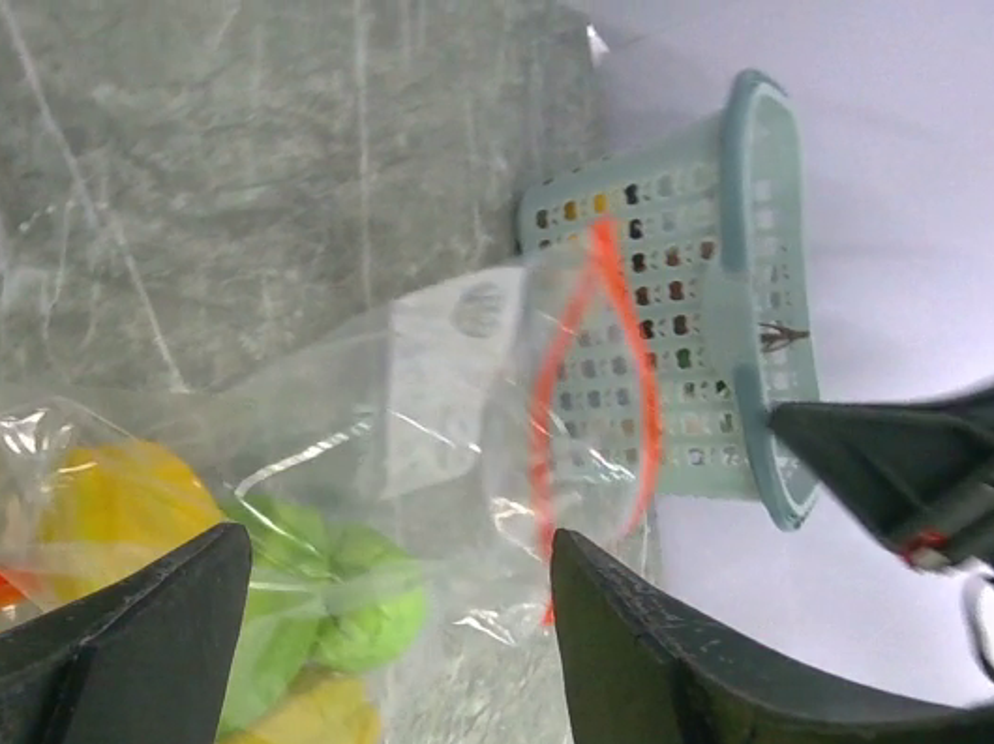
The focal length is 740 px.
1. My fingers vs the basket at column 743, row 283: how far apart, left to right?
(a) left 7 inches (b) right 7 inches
b
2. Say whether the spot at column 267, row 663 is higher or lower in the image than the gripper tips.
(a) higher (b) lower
b
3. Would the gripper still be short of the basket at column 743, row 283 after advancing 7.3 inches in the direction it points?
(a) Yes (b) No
a
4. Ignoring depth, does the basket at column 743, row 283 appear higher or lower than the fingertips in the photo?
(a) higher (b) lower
a
